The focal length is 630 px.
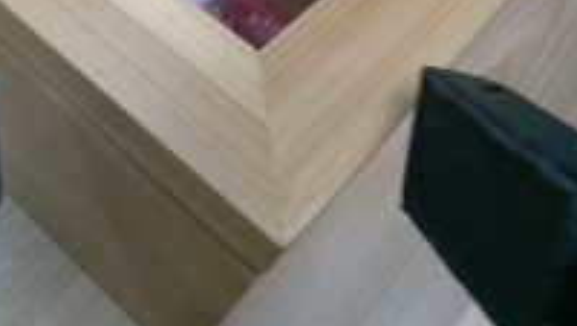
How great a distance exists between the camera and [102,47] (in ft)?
0.309

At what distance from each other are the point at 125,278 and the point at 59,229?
0.025 meters

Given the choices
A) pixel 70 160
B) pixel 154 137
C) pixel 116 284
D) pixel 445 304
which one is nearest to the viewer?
pixel 154 137

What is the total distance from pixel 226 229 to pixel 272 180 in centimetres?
1.0

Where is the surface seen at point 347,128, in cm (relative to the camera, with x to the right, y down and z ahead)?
(0.8, -0.5, 9.4)

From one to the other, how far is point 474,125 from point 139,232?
2.48 inches

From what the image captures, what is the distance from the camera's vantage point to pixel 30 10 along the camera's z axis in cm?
9.1

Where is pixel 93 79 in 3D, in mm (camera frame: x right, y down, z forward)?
(-29, -13, 91)

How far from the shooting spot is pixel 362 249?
19.0cm

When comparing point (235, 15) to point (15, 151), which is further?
point (235, 15)

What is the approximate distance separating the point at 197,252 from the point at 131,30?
0.038 m

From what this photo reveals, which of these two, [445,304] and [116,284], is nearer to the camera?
[116,284]

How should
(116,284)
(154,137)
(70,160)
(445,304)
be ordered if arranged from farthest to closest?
(445,304), (116,284), (70,160), (154,137)

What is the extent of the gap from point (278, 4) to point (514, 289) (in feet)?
0.339

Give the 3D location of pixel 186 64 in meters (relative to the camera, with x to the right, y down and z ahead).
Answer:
(-0.016, -0.015, 0.096)

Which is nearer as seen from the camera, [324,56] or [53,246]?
[324,56]

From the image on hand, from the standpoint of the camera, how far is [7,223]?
0.161 metres

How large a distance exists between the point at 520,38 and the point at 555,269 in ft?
0.629

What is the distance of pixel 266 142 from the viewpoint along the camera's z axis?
0.094m

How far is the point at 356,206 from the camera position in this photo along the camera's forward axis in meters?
0.197

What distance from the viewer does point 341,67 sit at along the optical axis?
0.096 m

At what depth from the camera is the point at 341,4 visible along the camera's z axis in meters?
0.101

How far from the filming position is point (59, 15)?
0.095m
